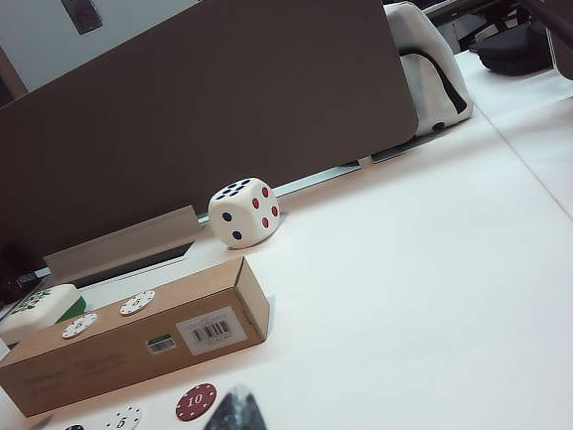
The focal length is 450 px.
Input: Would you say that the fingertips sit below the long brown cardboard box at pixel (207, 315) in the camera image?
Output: Yes.
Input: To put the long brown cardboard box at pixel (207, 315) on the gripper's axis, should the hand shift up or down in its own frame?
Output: It's down in the gripper's frame.
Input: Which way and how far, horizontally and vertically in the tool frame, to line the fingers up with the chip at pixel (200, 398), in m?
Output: Move 0.067 metres left and 0.262 metres down.
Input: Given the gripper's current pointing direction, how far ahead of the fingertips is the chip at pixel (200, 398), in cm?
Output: 19.4 centimetres more.
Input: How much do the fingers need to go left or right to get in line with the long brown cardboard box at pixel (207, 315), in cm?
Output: Approximately 6.8 centimetres left.
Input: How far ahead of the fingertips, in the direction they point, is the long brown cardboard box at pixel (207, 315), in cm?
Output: Close to 25.6 centimetres.
